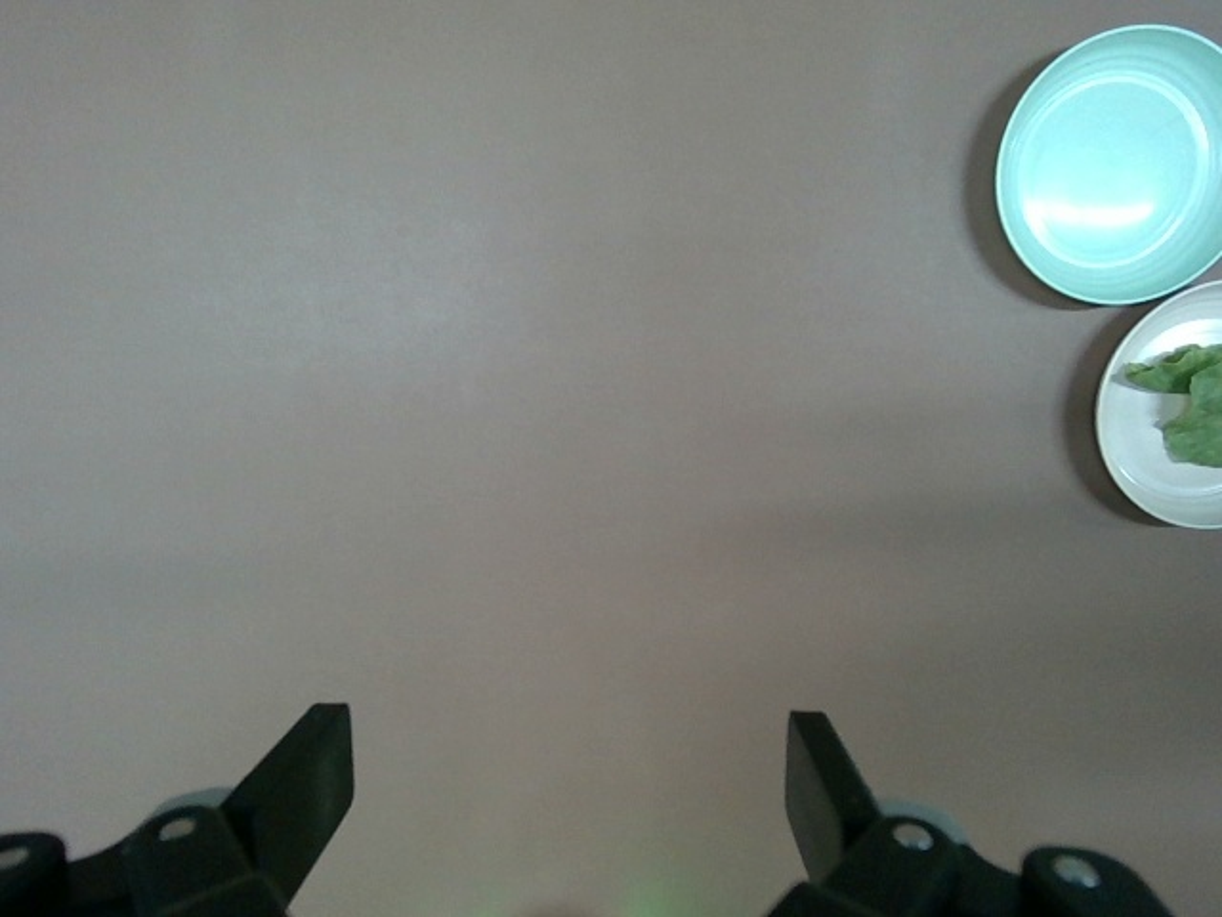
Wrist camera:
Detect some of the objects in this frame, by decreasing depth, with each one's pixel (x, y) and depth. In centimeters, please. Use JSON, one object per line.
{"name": "white plate", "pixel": [1129, 419], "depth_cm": 60.4}
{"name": "green lettuce leaf", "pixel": [1173, 373], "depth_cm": 58.5}
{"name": "turquoise plate", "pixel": [1110, 163], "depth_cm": 56.9}

